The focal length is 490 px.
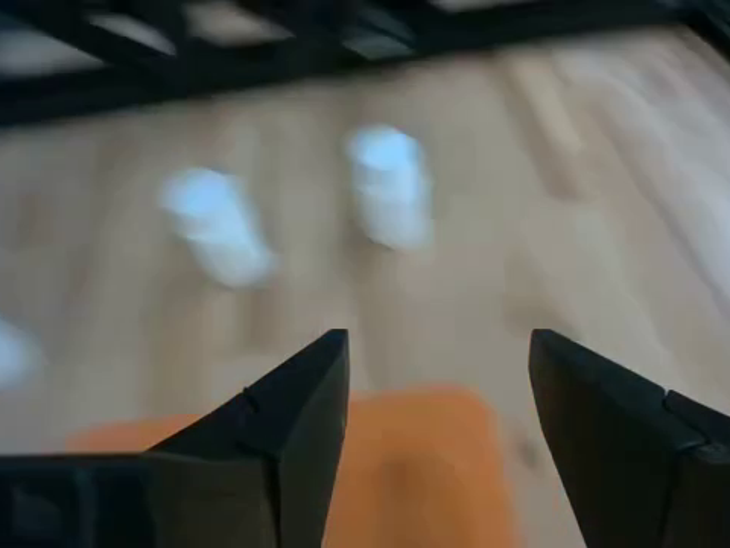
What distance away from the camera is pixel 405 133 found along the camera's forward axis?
41.6 cm

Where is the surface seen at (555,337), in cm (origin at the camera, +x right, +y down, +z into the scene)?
(3.9, 1.3, 9.9)

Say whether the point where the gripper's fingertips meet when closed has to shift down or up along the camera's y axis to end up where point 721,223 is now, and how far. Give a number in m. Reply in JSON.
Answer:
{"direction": "up", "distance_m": 0.053}

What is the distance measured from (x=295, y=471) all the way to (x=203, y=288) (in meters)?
0.293

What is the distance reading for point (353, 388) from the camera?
0.283 meters

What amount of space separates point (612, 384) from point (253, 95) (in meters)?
0.469

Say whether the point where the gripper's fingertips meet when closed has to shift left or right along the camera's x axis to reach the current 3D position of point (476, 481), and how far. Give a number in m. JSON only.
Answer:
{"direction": "right", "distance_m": 0.037}

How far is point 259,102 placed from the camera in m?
0.470

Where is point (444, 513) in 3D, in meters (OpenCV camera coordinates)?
(0.039, 0.116, 0.236)

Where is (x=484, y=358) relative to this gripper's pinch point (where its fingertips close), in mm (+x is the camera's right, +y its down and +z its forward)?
(50, 30, 174)

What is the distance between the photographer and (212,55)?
0.482m

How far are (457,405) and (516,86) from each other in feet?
1.011

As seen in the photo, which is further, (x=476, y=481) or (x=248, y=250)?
(x=248, y=250)

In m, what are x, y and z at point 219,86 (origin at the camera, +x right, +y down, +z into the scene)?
(-0.138, -0.179, 0.483)

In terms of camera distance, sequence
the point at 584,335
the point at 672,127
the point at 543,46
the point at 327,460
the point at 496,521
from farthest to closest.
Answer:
the point at 543,46
the point at 672,127
the point at 584,335
the point at 496,521
the point at 327,460

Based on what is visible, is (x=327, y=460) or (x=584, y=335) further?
(x=584, y=335)

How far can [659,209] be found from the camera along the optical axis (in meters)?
0.331

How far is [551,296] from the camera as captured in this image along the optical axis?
30.1 cm

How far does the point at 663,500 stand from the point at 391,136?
0.267m

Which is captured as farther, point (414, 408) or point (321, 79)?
point (321, 79)

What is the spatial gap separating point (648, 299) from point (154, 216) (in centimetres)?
35.6

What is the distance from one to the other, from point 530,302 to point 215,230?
0.195 meters

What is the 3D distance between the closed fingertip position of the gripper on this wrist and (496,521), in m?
0.164

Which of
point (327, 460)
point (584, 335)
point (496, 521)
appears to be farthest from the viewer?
point (584, 335)

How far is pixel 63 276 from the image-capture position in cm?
36.8

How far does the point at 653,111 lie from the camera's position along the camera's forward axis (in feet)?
1.294

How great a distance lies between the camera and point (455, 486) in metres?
0.243
